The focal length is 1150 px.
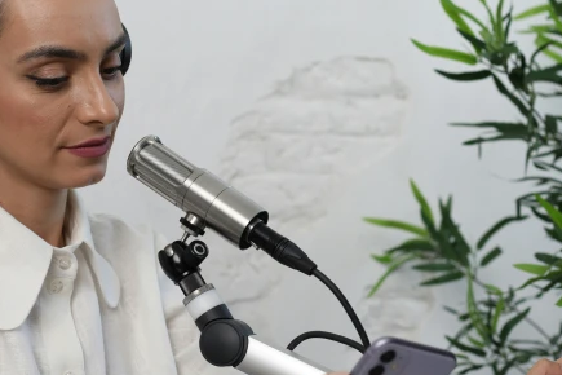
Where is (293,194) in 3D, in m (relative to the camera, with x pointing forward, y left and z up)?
(2.59, -0.03, -0.02)

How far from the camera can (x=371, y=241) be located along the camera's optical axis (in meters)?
2.66

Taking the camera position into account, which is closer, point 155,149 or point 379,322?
point 155,149

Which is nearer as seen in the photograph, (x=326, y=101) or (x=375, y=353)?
(x=375, y=353)

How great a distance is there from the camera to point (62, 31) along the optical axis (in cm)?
123

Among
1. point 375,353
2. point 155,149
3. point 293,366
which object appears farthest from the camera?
point 155,149

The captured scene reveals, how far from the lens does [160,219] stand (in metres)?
2.45

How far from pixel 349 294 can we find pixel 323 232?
0.16 meters

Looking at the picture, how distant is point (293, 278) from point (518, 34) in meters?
0.77

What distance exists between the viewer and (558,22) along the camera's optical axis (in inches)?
90.2

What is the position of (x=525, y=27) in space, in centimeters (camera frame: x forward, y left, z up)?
(274, -56, 37)

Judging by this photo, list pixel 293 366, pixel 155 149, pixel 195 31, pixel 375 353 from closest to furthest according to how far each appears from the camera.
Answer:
pixel 375 353 → pixel 293 366 → pixel 155 149 → pixel 195 31

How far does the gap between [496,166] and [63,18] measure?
1.70 metres

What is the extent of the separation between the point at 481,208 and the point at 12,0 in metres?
1.71

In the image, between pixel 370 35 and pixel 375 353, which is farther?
pixel 370 35

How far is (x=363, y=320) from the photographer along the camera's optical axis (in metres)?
2.68

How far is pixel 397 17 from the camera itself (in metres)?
2.67

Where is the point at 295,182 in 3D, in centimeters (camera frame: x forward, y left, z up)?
(259, -3, 1)

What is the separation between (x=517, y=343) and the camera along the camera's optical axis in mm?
2681

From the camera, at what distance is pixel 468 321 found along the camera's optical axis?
276 cm

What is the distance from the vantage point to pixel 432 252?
266cm

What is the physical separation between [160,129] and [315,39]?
1.38 ft

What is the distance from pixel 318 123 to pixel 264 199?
22 centimetres
